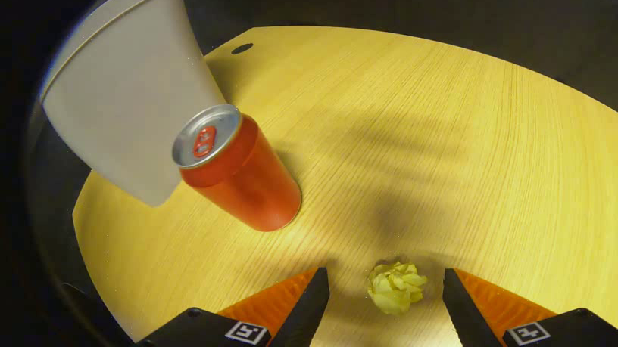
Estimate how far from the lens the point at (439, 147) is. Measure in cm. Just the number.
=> 20.1
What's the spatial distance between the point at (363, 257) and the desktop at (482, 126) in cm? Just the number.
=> 19.1
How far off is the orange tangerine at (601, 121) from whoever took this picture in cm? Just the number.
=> Orange tangerine not found
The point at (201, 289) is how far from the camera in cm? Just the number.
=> 18.8
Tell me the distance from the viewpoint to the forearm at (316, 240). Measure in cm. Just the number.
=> Not found
